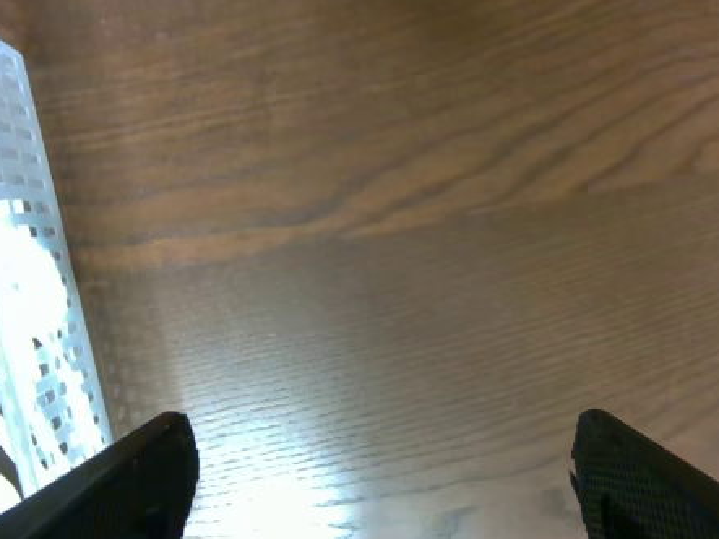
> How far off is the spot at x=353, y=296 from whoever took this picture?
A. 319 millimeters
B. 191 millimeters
A. 319 millimeters
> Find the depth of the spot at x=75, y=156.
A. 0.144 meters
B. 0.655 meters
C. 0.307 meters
C. 0.307 meters
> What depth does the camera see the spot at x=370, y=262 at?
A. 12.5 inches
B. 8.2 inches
A. 12.5 inches
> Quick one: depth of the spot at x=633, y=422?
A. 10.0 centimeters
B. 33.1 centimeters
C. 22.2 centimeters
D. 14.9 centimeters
B. 33.1 centimeters
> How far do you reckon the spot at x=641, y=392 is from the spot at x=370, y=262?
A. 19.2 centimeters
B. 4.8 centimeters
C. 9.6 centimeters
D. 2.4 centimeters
A. 19.2 centimeters
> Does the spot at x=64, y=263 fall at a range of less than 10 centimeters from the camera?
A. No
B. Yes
A. No
